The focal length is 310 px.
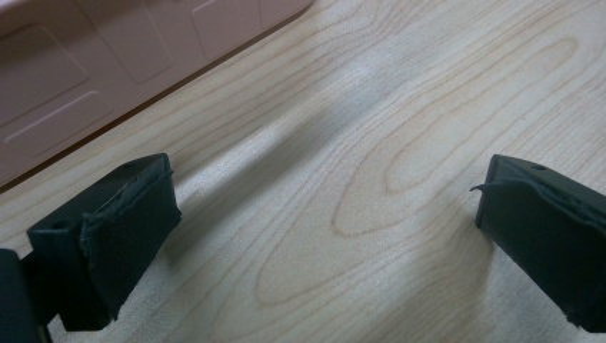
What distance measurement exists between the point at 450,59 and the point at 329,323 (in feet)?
0.343

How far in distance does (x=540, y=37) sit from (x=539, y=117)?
3.9 centimetres

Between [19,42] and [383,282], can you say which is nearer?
[19,42]

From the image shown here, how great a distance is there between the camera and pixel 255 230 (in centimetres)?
9.5

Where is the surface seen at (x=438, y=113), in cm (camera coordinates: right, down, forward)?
(4.8, -2.1, 11.0)

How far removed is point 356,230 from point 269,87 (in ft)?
0.200

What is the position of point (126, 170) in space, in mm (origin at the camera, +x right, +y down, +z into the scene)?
(-42, 0, 74)

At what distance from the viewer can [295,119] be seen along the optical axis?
110mm

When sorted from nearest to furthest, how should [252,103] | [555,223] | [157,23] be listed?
1. [555,223]
2. [157,23]
3. [252,103]

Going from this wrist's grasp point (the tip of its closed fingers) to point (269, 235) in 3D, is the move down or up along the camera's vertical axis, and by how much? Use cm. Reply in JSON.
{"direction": "down", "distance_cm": 1.7}

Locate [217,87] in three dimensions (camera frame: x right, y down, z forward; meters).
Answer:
(-0.032, -0.031, 0.116)

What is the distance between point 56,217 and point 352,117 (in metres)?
0.087

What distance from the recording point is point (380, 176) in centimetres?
10.1

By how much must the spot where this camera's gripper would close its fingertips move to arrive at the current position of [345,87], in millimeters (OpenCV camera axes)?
(6, -33, 3)

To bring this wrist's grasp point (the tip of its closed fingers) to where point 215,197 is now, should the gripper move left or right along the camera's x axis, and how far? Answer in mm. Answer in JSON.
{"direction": "left", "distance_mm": 38}

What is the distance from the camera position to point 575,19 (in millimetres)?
126

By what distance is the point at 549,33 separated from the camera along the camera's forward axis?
0.123 metres

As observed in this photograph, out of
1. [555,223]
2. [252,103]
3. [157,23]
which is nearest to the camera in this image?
[555,223]

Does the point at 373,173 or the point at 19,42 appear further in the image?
the point at 373,173

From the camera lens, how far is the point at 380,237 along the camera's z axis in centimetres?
9.4

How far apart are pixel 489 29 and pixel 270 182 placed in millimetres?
108

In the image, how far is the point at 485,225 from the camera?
88mm

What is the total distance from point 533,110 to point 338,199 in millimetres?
78

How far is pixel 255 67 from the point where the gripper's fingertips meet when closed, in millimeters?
51

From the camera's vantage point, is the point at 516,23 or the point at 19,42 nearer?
the point at 19,42

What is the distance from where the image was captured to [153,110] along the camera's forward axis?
0.370 feet

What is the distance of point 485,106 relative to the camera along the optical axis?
0.111 m
